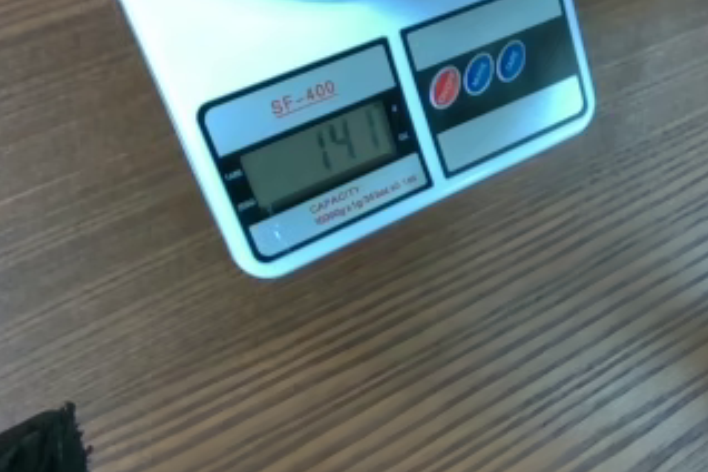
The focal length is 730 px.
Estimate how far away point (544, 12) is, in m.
0.27
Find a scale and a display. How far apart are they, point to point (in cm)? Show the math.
Scale: pixel (355, 101), depth ≈ 24.3 cm
Display: pixel (306, 163), depth ≈ 24.0 cm
Offset across the image ≈ 2.6 cm
Depth offset = 24.3 − 24.0 = 0.3 cm
Total distance = √(offset across the image² + depth offset²) = √(2.6² + 0.3²) = 2.6 cm
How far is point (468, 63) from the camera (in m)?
0.26
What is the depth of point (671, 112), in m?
0.32
